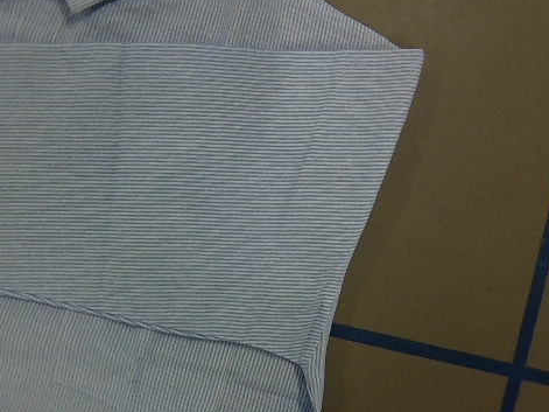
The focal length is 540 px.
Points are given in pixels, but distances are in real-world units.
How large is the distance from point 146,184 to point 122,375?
12.7 cm

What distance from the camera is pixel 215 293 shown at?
0.360 meters

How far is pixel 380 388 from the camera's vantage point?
0.377 m

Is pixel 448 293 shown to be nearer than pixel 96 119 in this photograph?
No

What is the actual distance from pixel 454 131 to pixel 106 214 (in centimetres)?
24.7

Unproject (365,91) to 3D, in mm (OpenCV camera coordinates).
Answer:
(61, -77, 370)

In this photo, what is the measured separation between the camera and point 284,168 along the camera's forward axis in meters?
0.366

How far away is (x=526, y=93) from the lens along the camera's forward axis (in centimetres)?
39.5

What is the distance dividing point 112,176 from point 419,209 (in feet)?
0.696

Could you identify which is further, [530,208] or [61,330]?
[530,208]

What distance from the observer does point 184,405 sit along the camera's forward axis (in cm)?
35.1

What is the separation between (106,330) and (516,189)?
0.300 metres

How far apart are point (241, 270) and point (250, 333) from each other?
0.043m

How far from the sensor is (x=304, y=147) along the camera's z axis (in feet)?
1.203

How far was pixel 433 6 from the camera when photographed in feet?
1.276

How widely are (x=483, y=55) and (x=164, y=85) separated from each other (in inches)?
8.79

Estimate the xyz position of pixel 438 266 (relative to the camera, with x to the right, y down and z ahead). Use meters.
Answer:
(0.115, 0.043, 0.384)

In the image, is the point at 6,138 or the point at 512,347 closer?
the point at 6,138

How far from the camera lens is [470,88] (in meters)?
0.390

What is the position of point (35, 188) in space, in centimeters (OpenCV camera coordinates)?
(-15.9, -1.2, 35.0)

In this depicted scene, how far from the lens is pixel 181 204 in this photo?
359mm
